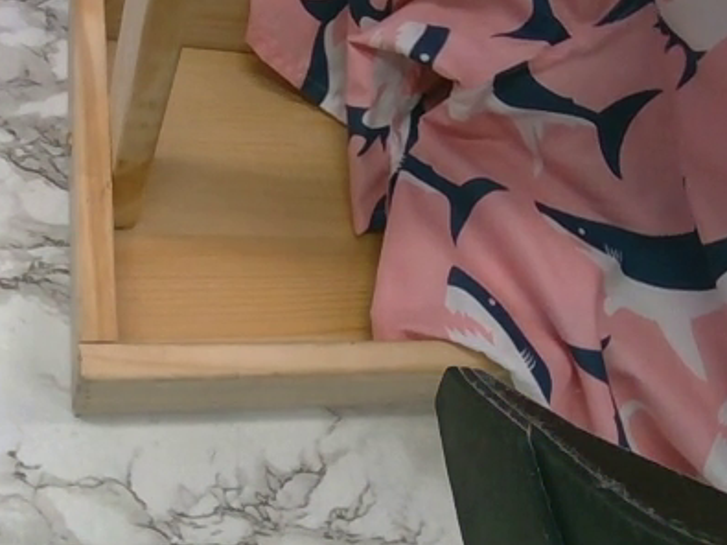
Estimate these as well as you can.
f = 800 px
how far apart the spot at pixel (284, 240) and the spot at pixel (190, 258)
(in inches) 2.1
What's the camera's distance to the spot at pixel (291, 317) (inches)? 16.2
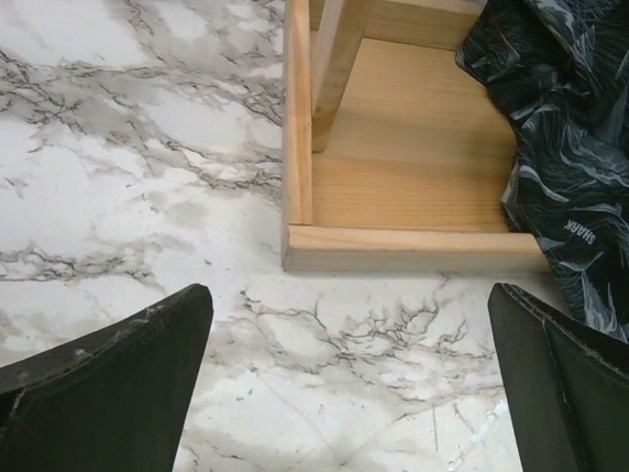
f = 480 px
how far apart the spot at pixel (582, 83) and the spot at pixel (124, 118)
(in inches) 14.1
What's the camera's distance to the spot at pixel (517, 59) (inches)? 15.4
